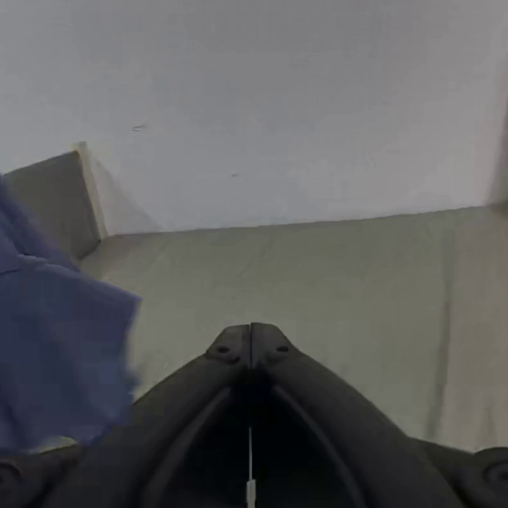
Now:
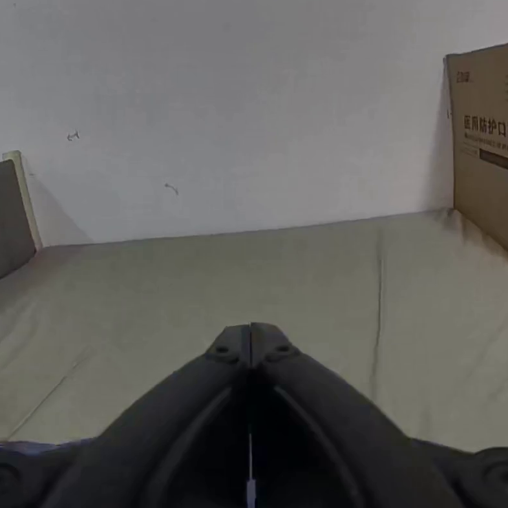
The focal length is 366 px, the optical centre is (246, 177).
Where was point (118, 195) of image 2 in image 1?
[184, 184]
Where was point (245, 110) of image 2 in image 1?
[312, 100]
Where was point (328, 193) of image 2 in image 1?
[395, 185]
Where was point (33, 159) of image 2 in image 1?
[99, 150]
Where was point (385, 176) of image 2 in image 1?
[453, 168]
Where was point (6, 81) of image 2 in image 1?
[68, 73]
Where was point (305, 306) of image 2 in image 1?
[373, 303]
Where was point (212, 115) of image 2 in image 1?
[278, 105]
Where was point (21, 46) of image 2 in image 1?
[82, 38]
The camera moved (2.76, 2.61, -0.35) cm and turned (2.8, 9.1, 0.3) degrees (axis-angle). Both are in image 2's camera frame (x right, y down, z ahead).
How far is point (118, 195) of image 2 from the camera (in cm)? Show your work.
Match in image 1: (184, 184)
Lens distortion: small
Without the rotation = (184, 184) rotated by (-2.8, -9.1, -0.3) degrees = (122, 203)
Shift in y = 203 - 195 = 8 px, too small to triangulate
Depth by eye ~ 121.0 cm
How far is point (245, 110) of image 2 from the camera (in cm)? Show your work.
Match in image 1: (312, 100)
Lens distortion: small
Without the rotation = (312, 100) rotated by (-2.8, -9.1, -0.3) degrees = (252, 119)
Shift in y = 119 - 110 = 9 px, too small to triangulate
Depth by eye ~ 111.2 cm
